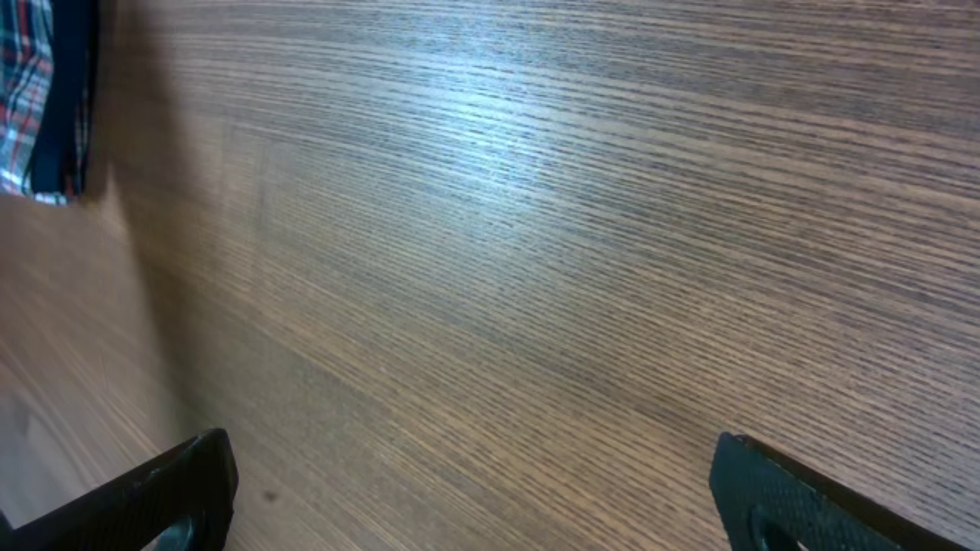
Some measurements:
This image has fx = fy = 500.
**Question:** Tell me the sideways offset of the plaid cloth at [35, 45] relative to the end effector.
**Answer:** left by 30.9 centimetres

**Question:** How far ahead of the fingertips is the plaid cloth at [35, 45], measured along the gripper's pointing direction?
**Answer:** 29.7 centimetres

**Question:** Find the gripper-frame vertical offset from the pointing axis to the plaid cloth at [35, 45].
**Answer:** up by 7.4 centimetres

